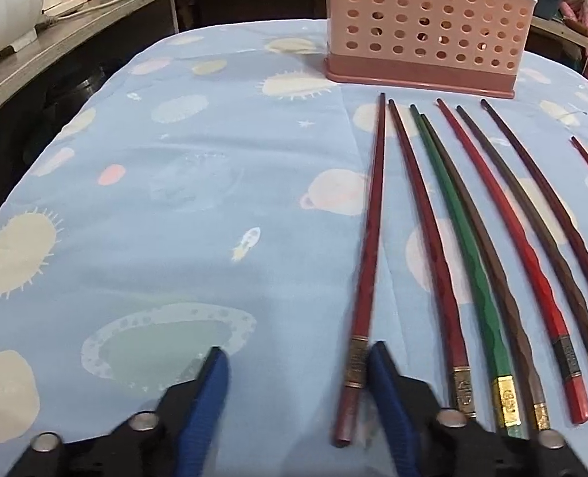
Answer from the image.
distance camera point (562, 430)
In m, please. 0.094 m.
What's the camera depth reading for point (392, 83) in m? 0.270 m.
What's the depth of point (555, 303) in this frame in m? 0.128 m.
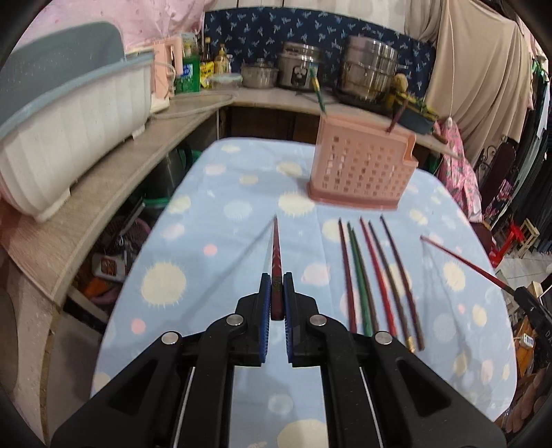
distance camera point (235, 226)
In m, please. 0.307 m.
What's the camera depth reading for point (294, 247) in m? 0.291 m.
What's the depth of point (348, 250) in this frame in m? 0.295 m.
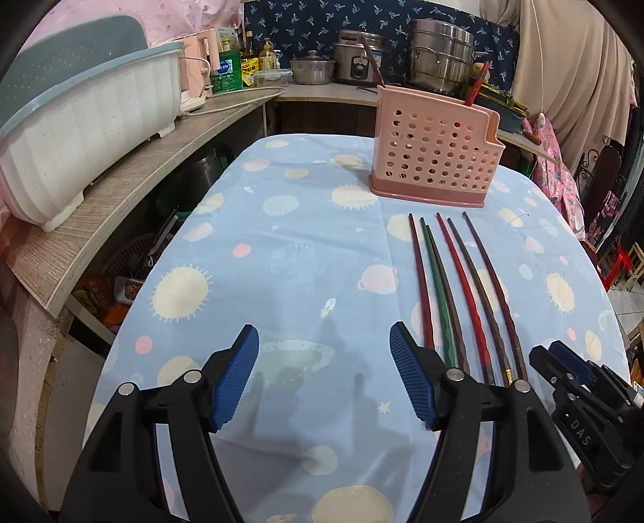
distance camera point (432, 412)
In m, please. 0.062 m.
What's the camera depth reading for point (270, 264) in m? 0.240 m.
What's the depth of point (243, 304) in this frame in m? 0.209 m.
